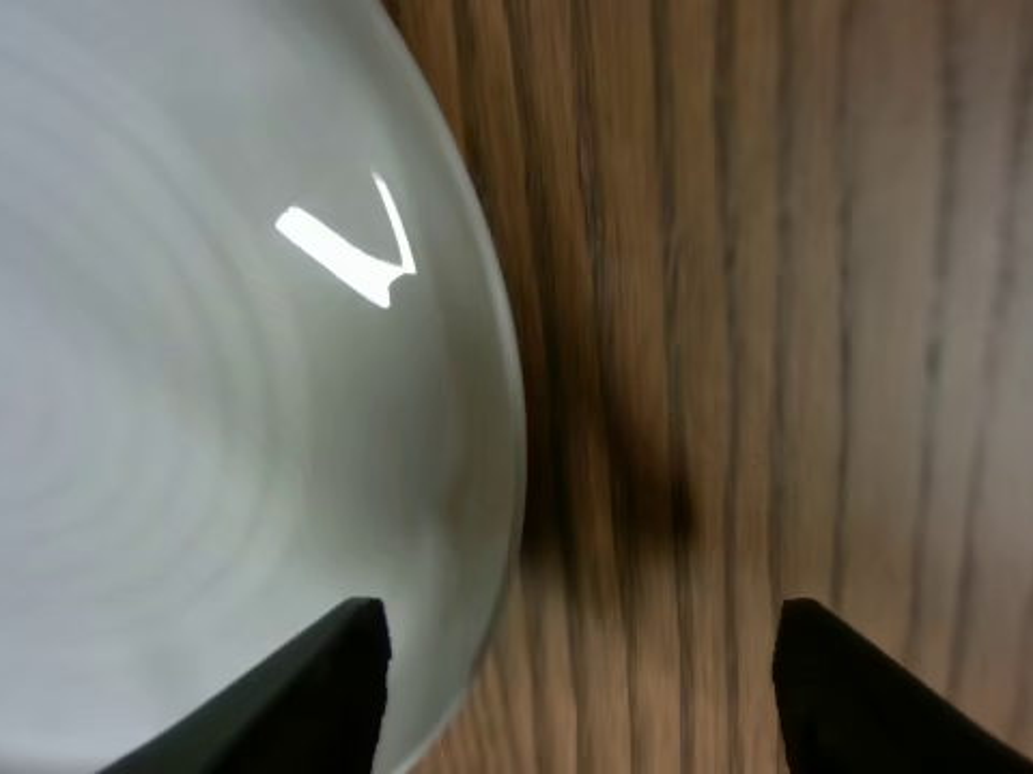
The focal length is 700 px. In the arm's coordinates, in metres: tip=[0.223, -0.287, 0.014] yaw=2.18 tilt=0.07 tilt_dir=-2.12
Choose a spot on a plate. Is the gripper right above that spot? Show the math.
Plate: at (205, 405)
Going straight down, the gripper lands at: (573, 553)
Offset right in the image: about -0.057 m
Offset up in the image: about 0.025 m
Image right, in the arm's axes = (cos(yaw), sin(yaw)) = (cos(2.18), sin(2.18)) = (-0.572, 0.820)
Image up, in the arm's axes = (-sin(yaw), cos(yaw)) = (-0.820, -0.572)
Move = offset right * image right + offset up * image up = -0.057 * (-0.572, 0.820) + 0.025 * (-0.820, -0.572) = (0.012, -0.061) m
New position = tip + move = (0.223, -0.287) + (0.012, -0.061) = (0.235, -0.348) m
Length of the move = sqrt(0.012^2 + (-0.061)^2) = 0.062 m
Lined up (within 0.02 m)? 0.062 >= 0.02, so no
